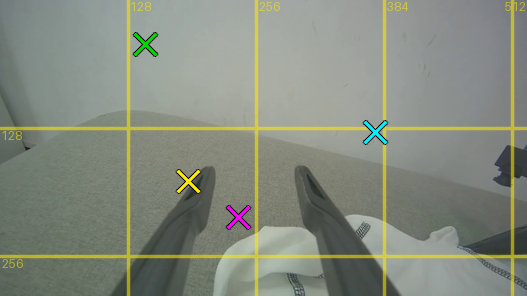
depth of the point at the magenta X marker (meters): 0.221
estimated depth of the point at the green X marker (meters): 0.512
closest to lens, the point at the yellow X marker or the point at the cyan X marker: point at the yellow X marker
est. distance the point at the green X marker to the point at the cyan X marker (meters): 0.651
